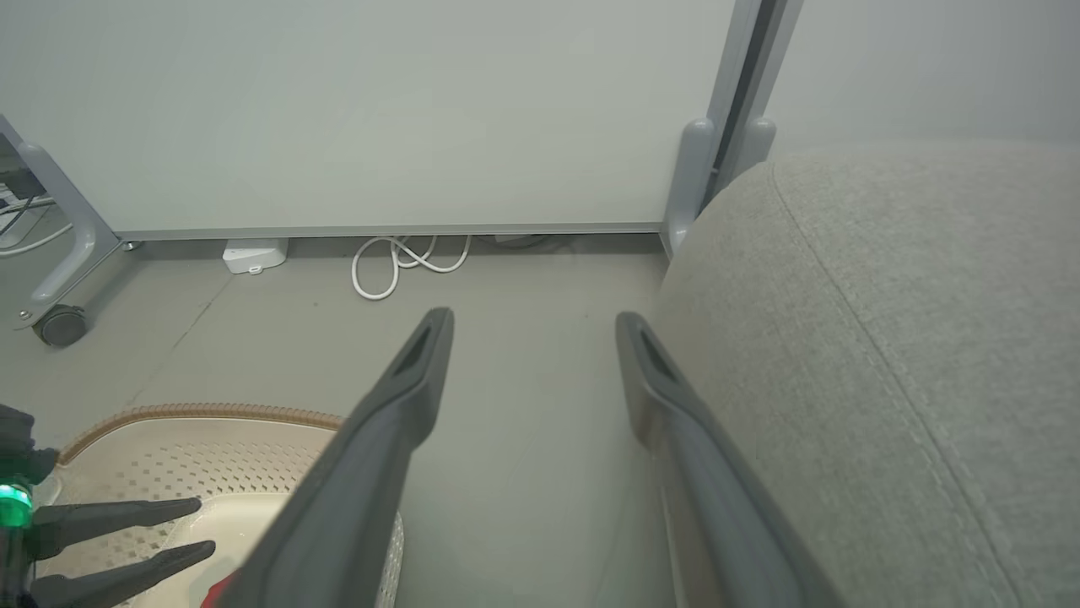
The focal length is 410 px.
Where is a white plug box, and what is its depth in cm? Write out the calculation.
Position in the image: (252, 254)
Edge pixels: (222, 257), (286, 255)
Span in pixels = √((286 − 222)² + (257 − 255)²) = 64 px
Physical span ≈ 10.1 cm
Depth = focal length × physical span ÷ span in pixels = 410 × 10.1 ÷ 64 = 64.7 cm
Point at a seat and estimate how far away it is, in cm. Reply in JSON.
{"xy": [885, 338], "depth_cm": 15.8}
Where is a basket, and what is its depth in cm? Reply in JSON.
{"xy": [194, 413], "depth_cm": 33.8}
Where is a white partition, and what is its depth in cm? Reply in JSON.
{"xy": [380, 109], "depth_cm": 51.8}
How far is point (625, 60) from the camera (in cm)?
47.6
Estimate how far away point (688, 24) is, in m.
0.448
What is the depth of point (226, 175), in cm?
58.6
